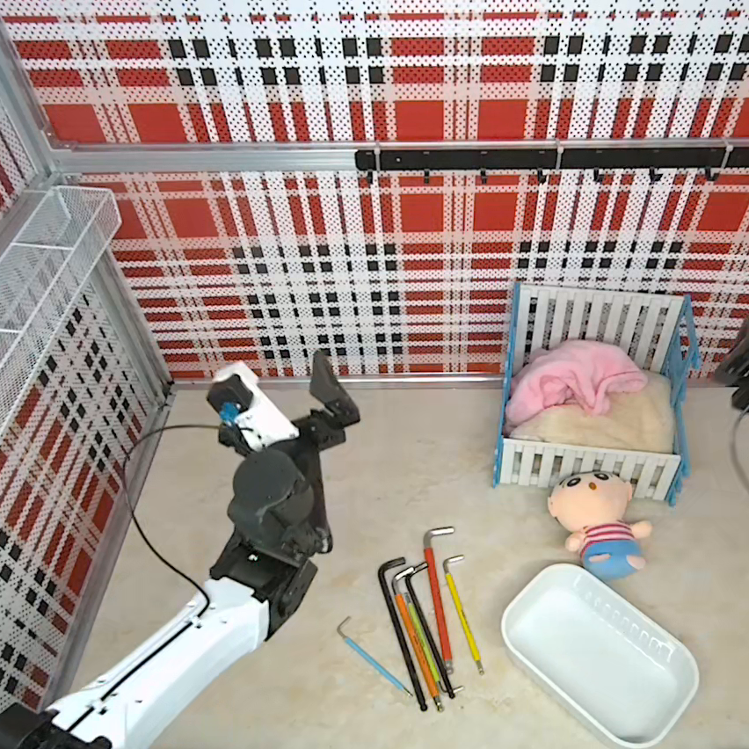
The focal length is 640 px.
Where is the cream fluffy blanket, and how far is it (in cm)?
(641, 417), 106.3 cm
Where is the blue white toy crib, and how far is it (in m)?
(591, 394), 1.013 m
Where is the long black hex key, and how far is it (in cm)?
(381, 572), 97.3 cm
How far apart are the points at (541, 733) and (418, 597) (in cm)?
25.0
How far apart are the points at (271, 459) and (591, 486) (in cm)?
54.2
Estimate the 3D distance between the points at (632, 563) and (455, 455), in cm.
37.0
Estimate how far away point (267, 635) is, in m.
0.589
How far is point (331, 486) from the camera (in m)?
1.083
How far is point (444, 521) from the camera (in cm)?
103.5
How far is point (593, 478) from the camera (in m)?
0.978
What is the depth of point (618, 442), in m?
1.029
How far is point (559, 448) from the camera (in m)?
1.006
